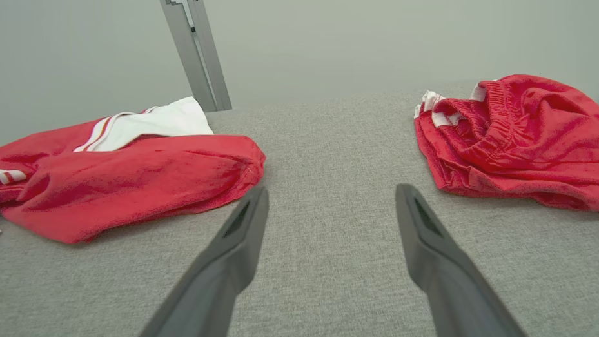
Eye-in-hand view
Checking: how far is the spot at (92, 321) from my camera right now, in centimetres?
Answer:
approximately 19.3cm
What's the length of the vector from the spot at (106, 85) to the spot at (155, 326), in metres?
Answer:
approximately 0.776m
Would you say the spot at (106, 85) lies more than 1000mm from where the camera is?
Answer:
no
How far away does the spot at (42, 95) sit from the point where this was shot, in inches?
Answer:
approximately 28.0in
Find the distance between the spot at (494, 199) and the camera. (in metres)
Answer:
approximately 0.228m
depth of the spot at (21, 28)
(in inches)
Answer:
approximately 24.8in
